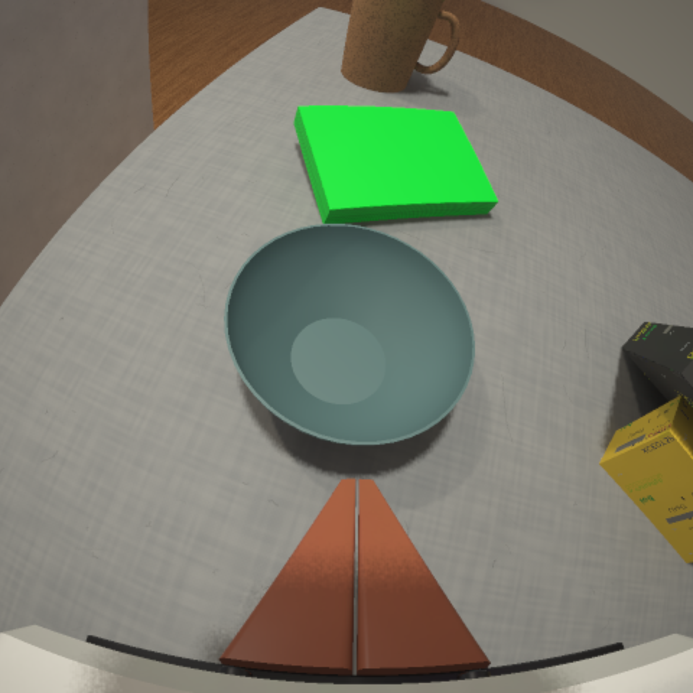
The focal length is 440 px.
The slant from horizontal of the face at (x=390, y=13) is 88 deg.
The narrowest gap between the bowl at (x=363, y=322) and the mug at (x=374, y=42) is 0.268 m.
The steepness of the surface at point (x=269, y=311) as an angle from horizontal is 47 deg.
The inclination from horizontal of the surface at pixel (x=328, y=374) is 0 deg.
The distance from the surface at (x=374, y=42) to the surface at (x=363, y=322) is 0.313 m.
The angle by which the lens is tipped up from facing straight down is 31 deg.
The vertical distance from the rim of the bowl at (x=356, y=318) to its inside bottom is 0.045 m.
